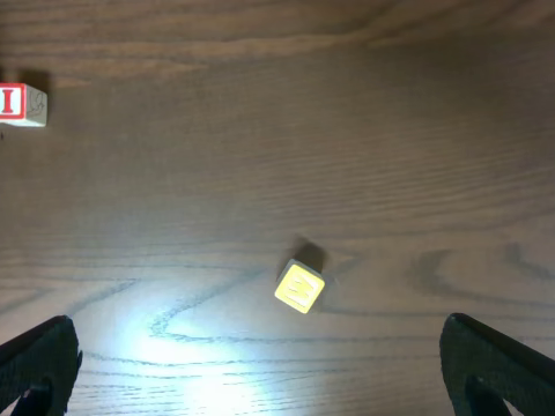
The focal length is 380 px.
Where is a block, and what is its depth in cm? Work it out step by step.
Location: (20, 99)
Opposite edges: (19, 83), (19, 125)
Apparent size = 125 - 83 = 42 px
Actual size: about 3.4 cm
Distance = focal length * actual size / apparent size = 380 * 3.4 / 42 = 30.8 cm
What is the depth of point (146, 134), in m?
0.331
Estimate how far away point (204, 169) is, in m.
0.329
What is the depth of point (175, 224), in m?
0.331
